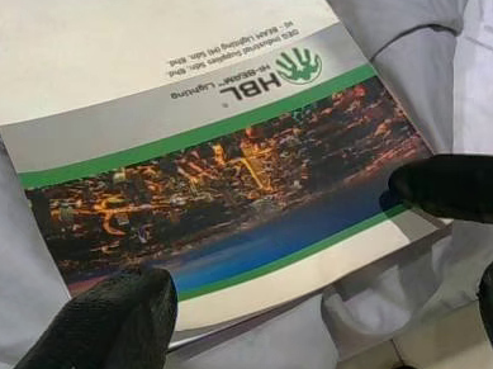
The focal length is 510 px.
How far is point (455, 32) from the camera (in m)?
0.315
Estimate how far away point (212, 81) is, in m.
0.280
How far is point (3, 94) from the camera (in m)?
0.254
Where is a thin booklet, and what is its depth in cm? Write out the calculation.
Pixel: (197, 124)
Edge pixels: (12, 159), (344, 27)
Apparent size = sqrt((344 - 12)^2 + (159 - 27)^2) = 357 px
Actual size ≈ 19.6 cm
Depth = focal length * actual size / apparent size = 510 * 19.6 / 357 = 28.0 cm
